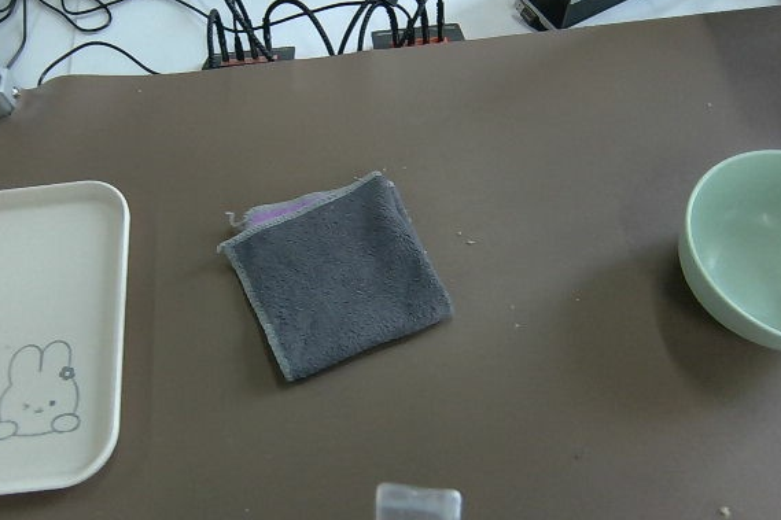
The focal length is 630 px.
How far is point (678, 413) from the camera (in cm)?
39.2
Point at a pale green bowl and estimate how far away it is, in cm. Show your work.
Position in the image: (733, 246)
Endpoints: (735, 157), (735, 331)
Size in pixels = 331 - 157 = 174 px
Physical size ≈ 11.3 cm
Distance from the camera = focal length * physical size / size in pixels = 630 * 11.3 / 174 = 40.9 cm
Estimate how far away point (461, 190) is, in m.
0.473
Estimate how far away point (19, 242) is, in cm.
47.0
